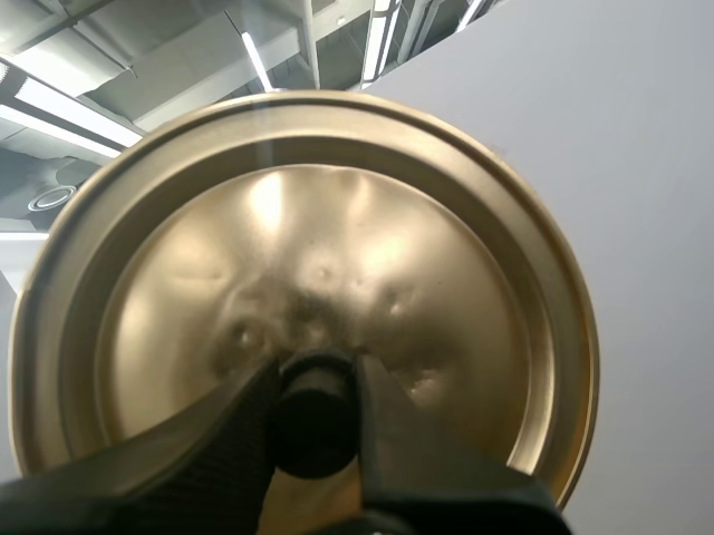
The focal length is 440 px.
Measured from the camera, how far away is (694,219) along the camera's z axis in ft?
1.250

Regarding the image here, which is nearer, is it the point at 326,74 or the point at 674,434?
the point at 674,434

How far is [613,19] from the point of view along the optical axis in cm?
40.4

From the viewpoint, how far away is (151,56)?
2413mm

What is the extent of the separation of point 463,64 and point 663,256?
0.831 feet

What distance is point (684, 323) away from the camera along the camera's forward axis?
0.392m

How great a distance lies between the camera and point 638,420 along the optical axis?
1.300 feet

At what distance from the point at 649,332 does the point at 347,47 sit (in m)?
3.120

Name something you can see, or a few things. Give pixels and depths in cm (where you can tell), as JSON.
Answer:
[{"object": "small black knob", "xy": [315, 422], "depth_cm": 11.0}, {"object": "gold lid", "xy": [312, 245]}]

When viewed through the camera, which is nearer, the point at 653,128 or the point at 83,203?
the point at 83,203

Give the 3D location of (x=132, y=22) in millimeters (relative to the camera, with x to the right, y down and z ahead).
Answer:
(-1142, -1185, 2140)

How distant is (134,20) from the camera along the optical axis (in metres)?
2.132

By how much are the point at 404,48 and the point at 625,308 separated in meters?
2.653

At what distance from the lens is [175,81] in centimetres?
269.0

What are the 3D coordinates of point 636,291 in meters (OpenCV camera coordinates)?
(0.242, 0.027, 0.381)

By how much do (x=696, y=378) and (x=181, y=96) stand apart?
10.010 ft

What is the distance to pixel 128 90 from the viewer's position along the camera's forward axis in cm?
260.2

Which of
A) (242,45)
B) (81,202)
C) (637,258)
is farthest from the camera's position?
(242,45)
